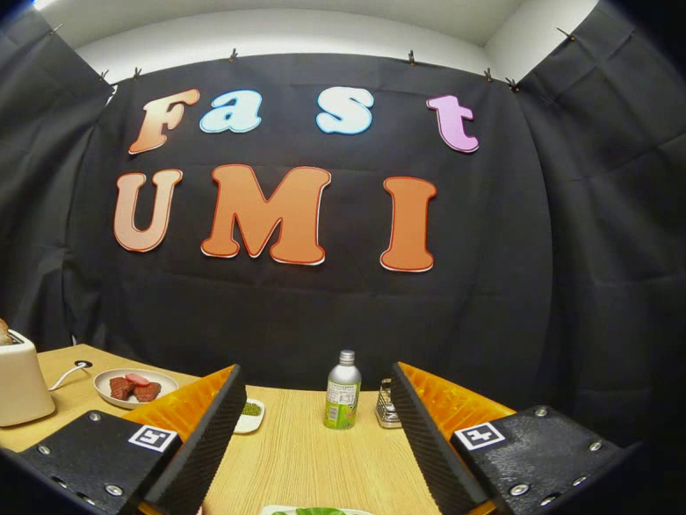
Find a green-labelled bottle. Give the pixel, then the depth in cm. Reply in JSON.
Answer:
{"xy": [343, 392], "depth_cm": 45.0}

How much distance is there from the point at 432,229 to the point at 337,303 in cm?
37.3

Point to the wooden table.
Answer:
(299, 467)

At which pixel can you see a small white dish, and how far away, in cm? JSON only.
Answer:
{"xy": [250, 415], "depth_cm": 46.0}

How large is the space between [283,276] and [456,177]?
647 mm

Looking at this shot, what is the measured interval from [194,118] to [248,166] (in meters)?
0.385

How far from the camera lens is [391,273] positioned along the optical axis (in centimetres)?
81.0

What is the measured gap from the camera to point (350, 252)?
0.812m

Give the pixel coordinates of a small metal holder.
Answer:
(388,406)

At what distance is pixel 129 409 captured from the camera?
0.363 m

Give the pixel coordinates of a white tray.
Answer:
(266, 512)

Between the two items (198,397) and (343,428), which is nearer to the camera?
(198,397)

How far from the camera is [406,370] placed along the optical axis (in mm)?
133

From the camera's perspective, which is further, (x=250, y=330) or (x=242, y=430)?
(x=250, y=330)

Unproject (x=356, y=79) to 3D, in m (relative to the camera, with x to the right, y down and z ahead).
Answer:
(0.065, -0.778, 0.906)

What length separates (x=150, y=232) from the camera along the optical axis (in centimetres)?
81.8

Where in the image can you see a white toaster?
(0, 377)

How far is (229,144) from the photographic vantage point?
0.850 metres

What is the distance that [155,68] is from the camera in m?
0.986

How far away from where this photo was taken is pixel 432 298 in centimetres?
80.8

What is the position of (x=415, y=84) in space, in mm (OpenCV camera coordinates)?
(295, -762, 906)

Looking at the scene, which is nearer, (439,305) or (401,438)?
(401,438)

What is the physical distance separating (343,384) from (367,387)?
0.377 m
